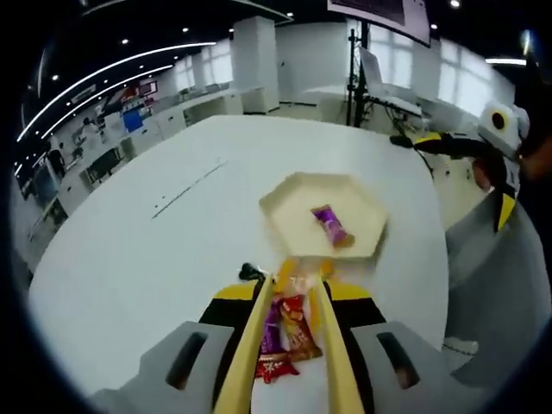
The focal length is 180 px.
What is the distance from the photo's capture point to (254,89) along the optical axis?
3022 millimetres

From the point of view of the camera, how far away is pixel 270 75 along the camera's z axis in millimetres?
3490

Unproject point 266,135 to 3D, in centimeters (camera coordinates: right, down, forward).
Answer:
(-8.5, -25.3, 63.9)

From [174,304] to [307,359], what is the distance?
193mm

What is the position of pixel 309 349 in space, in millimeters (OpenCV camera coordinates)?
(21, 158, 151)

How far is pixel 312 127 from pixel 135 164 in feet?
2.669

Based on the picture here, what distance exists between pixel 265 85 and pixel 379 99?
12.426ft

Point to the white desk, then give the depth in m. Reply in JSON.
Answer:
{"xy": [139, 259], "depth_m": 0.247}

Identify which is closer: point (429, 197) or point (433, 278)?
point (433, 278)

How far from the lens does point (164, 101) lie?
99.12 inches

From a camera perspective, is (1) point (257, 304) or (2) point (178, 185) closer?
(1) point (257, 304)

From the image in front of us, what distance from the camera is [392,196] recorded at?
0.355 m

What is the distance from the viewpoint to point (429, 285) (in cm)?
19.5

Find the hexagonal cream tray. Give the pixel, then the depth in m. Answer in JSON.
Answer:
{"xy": [293, 194], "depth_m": 0.359}

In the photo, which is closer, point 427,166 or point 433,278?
point 433,278

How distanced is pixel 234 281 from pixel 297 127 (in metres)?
0.649

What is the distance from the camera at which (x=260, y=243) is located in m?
0.281

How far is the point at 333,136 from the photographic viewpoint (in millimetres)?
619

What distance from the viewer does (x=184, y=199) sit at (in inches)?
14.79
